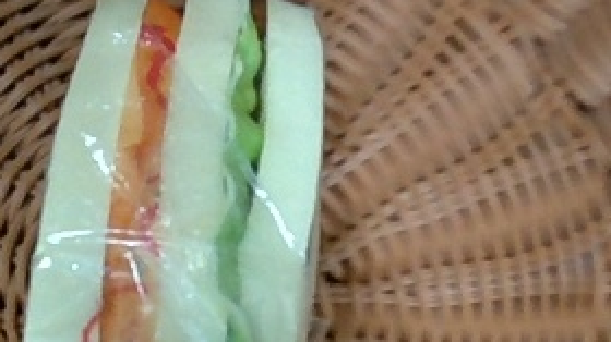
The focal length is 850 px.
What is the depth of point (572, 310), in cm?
21.2
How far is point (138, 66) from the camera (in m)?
0.160
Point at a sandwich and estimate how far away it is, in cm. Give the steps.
Position in the image: (173, 336)
Endpoints: (27, 311), (307, 339)
Size in pixels = sqrt((307 - 27)^2 + (339 - 311)^2) = 281 px
Real size: about 4.7 cm
Depth = focal length * real size / size in pixels = 850 * 4.7 / 281 = 14.2 cm
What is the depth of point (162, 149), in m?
0.153
